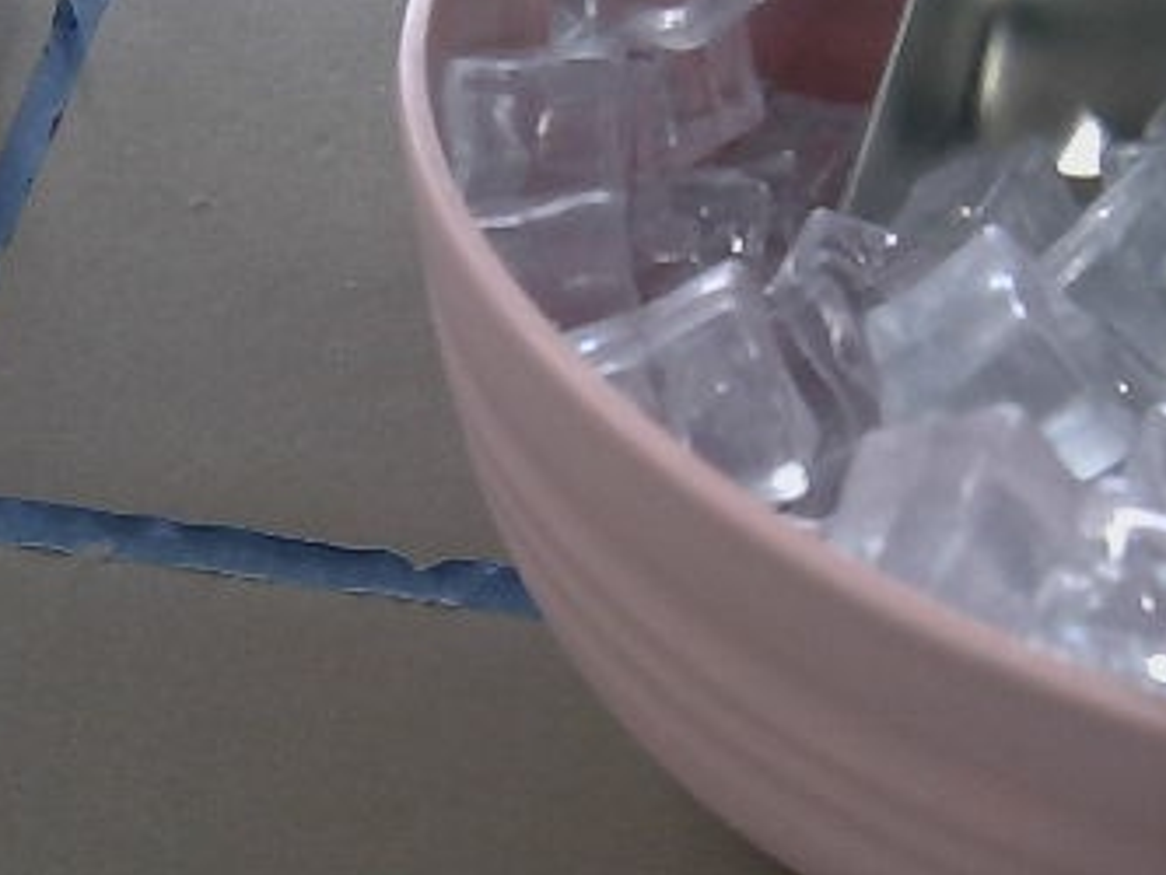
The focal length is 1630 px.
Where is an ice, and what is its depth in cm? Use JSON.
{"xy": [954, 505], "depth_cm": 18.4}
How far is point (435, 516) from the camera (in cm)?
29.2
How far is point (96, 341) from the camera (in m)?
0.317
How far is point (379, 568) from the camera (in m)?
0.288
